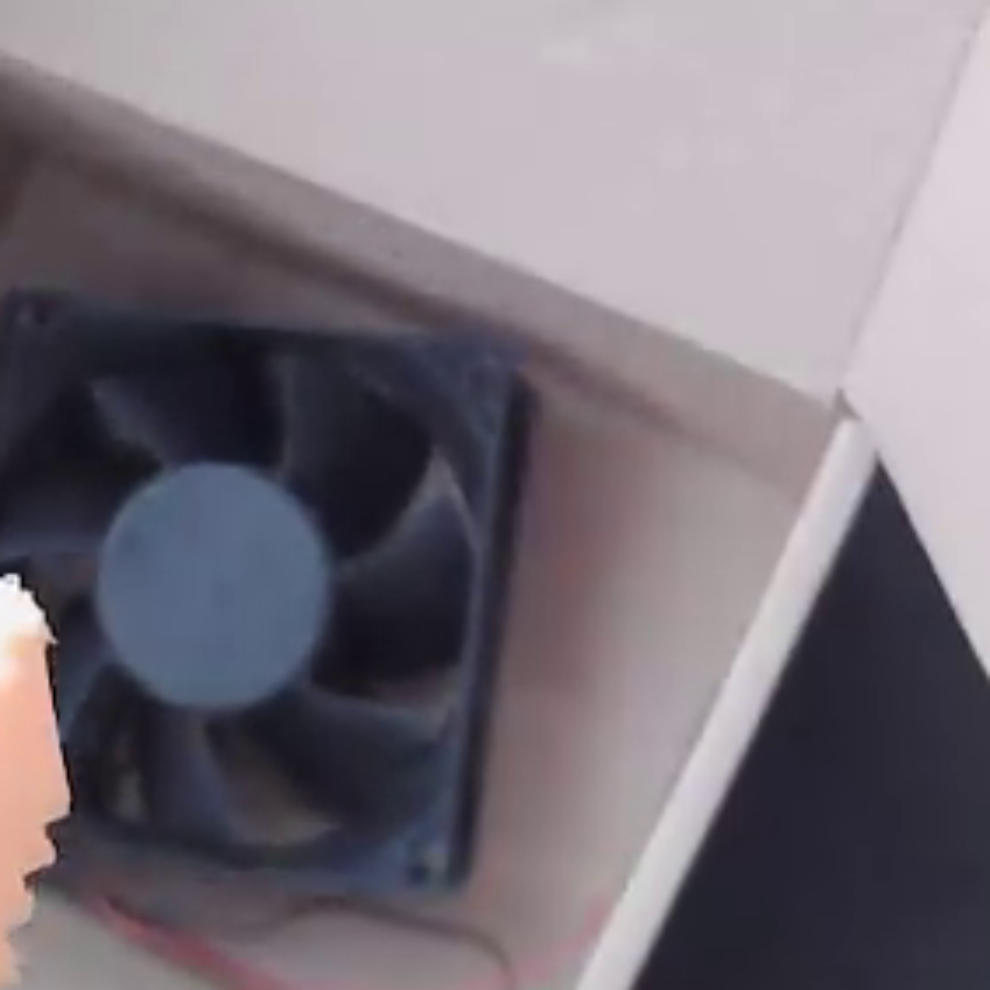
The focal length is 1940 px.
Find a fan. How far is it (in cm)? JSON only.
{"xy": [250, 603], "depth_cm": 31.1}
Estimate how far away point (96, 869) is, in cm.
33.5
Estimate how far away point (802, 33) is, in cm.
23.9
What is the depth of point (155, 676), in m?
0.310
